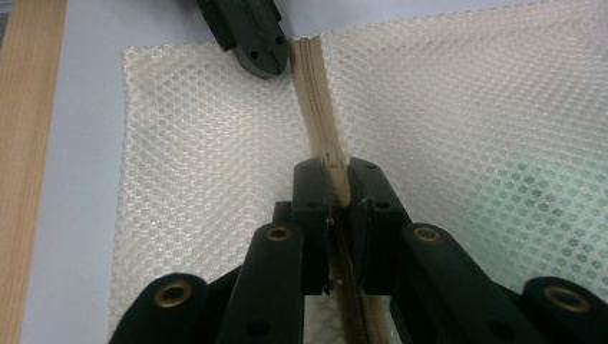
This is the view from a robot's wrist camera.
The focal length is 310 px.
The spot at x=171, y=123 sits 5.0 in from the camera.
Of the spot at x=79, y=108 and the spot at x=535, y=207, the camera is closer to the spot at x=535, y=207.
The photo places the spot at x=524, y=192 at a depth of 3.9 in.
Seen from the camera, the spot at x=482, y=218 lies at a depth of 3.7 in.
